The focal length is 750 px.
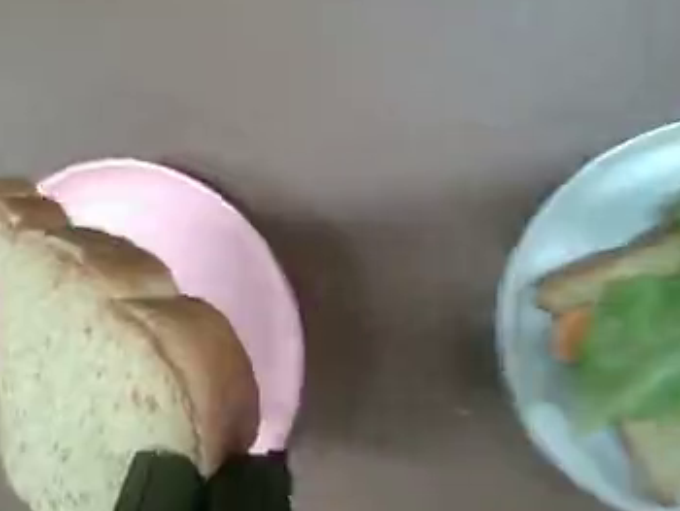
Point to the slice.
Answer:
(109, 364)

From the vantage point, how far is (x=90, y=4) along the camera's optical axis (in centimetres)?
40.3

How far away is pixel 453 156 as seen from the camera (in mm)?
369

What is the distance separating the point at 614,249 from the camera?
13.69 inches

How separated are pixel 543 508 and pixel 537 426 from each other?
5.7cm

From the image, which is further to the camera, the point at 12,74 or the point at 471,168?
the point at 12,74

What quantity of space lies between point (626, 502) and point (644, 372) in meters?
0.078

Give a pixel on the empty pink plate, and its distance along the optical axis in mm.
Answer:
[226,259], 400 mm

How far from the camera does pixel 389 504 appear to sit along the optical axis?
16.15 inches

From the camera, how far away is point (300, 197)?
392 mm

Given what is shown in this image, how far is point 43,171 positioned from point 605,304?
312mm

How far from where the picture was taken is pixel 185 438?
0.139 metres

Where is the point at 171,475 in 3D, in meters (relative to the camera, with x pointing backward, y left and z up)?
(-0.132, 0.030, -0.039)

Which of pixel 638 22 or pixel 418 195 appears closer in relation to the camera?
pixel 638 22

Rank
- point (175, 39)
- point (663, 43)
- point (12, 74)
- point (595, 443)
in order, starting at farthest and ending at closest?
point (12, 74) > point (175, 39) > point (595, 443) > point (663, 43)

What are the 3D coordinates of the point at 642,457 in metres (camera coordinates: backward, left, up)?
(-0.348, -0.133, -0.090)

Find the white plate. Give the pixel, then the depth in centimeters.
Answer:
(529, 342), 35.7 centimeters

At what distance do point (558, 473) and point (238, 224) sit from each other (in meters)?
0.201

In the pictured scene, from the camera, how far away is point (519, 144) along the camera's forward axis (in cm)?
36.0

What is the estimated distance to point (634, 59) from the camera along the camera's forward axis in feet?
1.121
